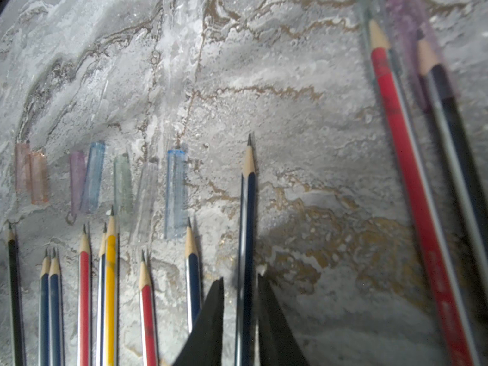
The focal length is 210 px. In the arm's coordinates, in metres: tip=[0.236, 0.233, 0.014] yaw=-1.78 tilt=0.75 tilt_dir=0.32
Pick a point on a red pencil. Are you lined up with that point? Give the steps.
Red pencil: at (147, 304)
Where the gripper would land if lowered vertically: (245, 293)
Gap right in the picture ≈ -0.065 m
Gap up in the picture ≈ -0.017 m
Picture right, in the arm's axes = (cos(yaw), sin(yaw)) = (cos(-1.78), sin(-1.78)) = (-0.208, -0.978)
Picture up, in the arm's axes = (-sin(yaw), cos(yaw)) = (0.978, -0.208)
Move = gap right * picture right + gap up * picture up = -0.065 * (-0.208, -0.978) + (-0.017) * (0.978, -0.208) = (-0.003, 0.067) m
Goal = tip + move = (0.236, 0.233) + (-0.003, 0.067) = (0.233, 0.300) m
Length of the move = sqrt((-0.003)^2 + 0.067^2) = 0.067 m
Lined up (within 0.02 m)? 0.067 >= 0.02, so no
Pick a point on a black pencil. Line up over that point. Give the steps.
Black pencil: at (461, 151)
Where the gripper would land if lowered vertically: (245, 293)
Gap right in the picture ≈ 0.079 m
Gap up in the picture ≈ 0.053 m
Picture right, in the arm's axes = (cos(yaw), sin(yaw)) = (cos(-1.78), sin(-1.78)) = (-0.208, -0.978)
Picture up, in the arm's axes = (-sin(yaw), cos(yaw)) = (0.978, -0.208)
Move = gap right * picture right + gap up * picture up = 0.079 * (-0.208, -0.978) + 0.053 * (0.978, -0.208) = (0.035, -0.088) m
Goal = tip + move = (0.236, 0.233) + (0.035, -0.088) = (0.271, 0.145) m
Length of the move = sqrt(0.035^2 + (-0.088)^2) = 0.095 m
Already lined up (within 0.02 m)? 0.095 >= 0.02, so no
